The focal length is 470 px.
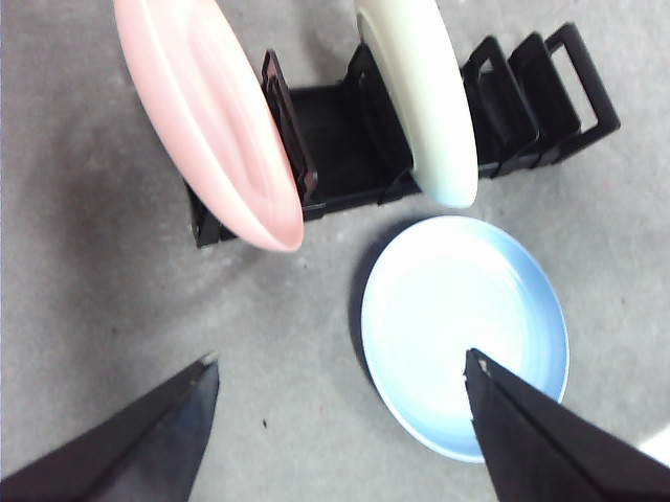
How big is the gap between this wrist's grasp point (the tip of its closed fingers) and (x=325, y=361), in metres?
0.258

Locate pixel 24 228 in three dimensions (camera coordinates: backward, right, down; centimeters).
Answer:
(-32.7, -21.8, -1.6)

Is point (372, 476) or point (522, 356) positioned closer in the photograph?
point (372, 476)

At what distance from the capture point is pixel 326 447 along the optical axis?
355mm

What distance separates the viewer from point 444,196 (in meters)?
0.349

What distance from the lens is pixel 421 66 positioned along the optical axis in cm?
26.8

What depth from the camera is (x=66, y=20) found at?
1.249ft

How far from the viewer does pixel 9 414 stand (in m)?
0.294

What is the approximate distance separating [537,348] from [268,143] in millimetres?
302

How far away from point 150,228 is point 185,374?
0.906 ft

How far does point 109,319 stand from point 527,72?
0.435m

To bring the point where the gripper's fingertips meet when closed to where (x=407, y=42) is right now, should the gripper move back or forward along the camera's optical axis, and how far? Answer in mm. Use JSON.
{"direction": "forward", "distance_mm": 145}

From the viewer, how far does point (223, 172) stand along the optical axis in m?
0.224

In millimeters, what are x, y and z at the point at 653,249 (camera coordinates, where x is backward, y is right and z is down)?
(-544, 353, -2)

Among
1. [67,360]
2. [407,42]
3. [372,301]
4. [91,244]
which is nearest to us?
[407,42]

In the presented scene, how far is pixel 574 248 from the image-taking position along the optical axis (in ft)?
1.649

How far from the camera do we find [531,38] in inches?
18.17

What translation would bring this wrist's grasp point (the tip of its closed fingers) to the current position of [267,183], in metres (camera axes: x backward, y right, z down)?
(-0.208, -0.054, -0.077)

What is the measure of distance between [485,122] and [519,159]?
0.050 m

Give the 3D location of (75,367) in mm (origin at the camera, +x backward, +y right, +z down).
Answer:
(-314, -176, 77)

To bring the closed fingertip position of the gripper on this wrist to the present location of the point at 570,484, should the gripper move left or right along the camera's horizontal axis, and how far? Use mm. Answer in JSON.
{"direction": "right", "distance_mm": 34}

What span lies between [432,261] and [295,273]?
0.424ft

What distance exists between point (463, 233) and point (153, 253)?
0.888 feet

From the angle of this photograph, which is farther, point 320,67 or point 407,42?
point 320,67

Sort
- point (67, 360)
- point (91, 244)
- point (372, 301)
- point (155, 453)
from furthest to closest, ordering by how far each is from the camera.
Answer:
1. point (372, 301)
2. point (91, 244)
3. point (67, 360)
4. point (155, 453)

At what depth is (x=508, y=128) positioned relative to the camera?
1.516 feet

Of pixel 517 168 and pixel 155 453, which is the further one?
pixel 517 168
